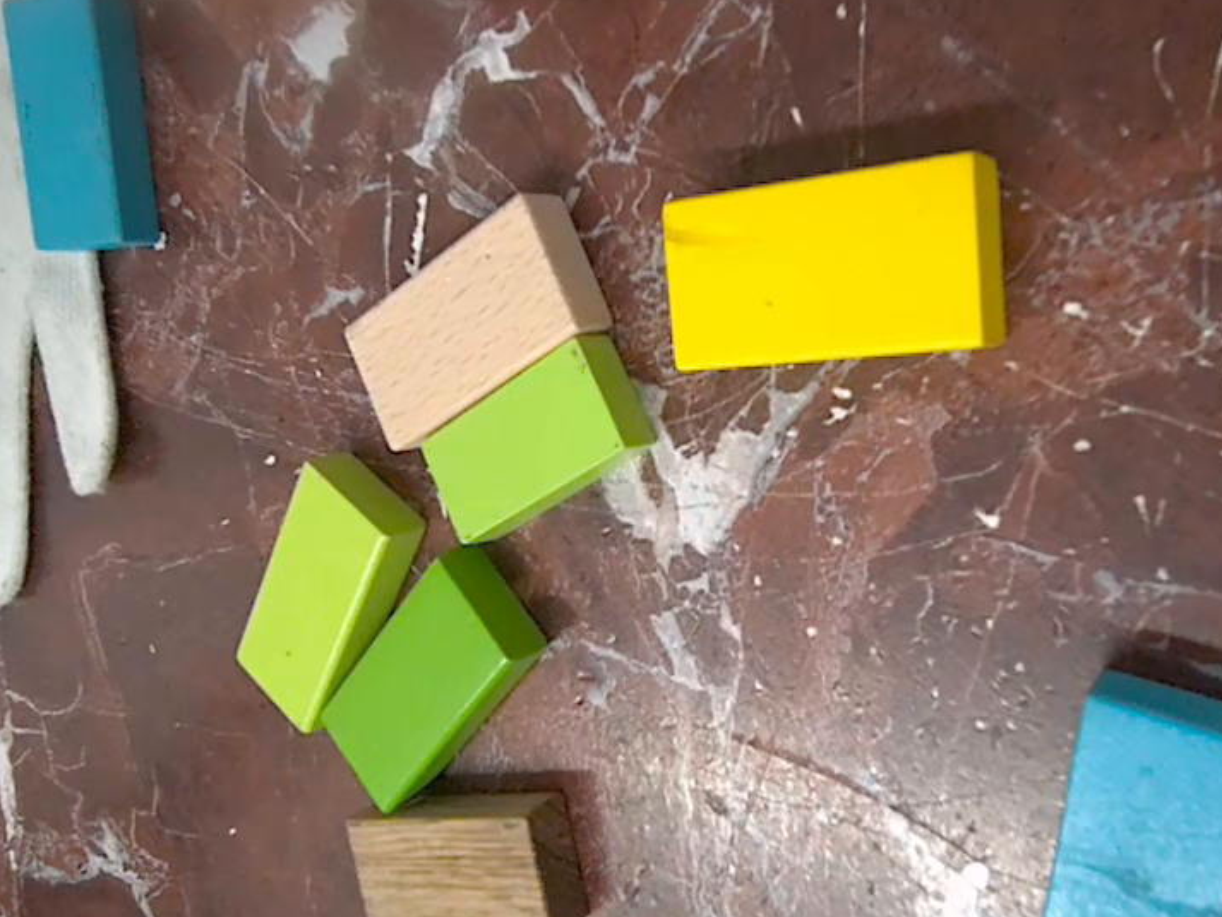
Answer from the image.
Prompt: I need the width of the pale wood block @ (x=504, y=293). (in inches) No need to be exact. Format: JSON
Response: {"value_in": 1}

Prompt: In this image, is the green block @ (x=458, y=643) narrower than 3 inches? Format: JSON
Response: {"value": true}

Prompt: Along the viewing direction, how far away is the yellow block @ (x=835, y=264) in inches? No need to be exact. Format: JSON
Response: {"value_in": 8}

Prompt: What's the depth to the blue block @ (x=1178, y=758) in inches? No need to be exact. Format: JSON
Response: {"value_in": 7}

